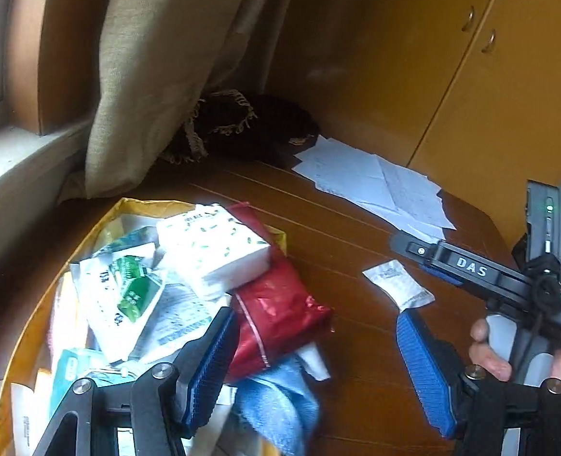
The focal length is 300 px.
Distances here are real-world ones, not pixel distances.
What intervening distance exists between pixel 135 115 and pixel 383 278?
0.345 metres

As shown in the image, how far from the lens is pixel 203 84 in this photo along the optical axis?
37.9 cm

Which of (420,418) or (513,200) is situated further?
(513,200)

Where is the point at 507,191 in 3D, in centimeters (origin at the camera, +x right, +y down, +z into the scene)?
(59.2, -10.0, 61.0)

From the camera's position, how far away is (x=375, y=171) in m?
0.587

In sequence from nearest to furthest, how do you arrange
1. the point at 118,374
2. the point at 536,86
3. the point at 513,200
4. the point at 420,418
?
the point at 118,374 < the point at 420,418 < the point at 536,86 < the point at 513,200

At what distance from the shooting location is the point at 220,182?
1.382 ft

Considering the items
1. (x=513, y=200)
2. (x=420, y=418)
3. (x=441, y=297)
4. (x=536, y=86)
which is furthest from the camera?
(x=513, y=200)

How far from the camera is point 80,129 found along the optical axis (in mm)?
268

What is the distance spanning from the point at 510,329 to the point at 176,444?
0.227 meters

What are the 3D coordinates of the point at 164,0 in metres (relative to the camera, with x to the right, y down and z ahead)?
(-0.116, -0.209, 0.200)

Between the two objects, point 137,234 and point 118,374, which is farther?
point 137,234

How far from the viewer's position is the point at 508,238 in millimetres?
683

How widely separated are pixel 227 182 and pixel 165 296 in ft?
0.923

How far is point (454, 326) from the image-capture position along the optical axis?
12.66 inches

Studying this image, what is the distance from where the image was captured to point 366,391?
0.233 meters

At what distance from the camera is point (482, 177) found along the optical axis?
0.616 m

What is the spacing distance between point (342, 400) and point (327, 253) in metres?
0.188

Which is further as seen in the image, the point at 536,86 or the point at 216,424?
the point at 536,86

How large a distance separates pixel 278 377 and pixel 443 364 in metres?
0.121

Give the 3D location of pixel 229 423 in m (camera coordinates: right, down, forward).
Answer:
(-0.037, 0.128, 0.163)

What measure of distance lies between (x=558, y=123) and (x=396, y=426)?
770 mm

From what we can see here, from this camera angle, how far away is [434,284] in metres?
0.379
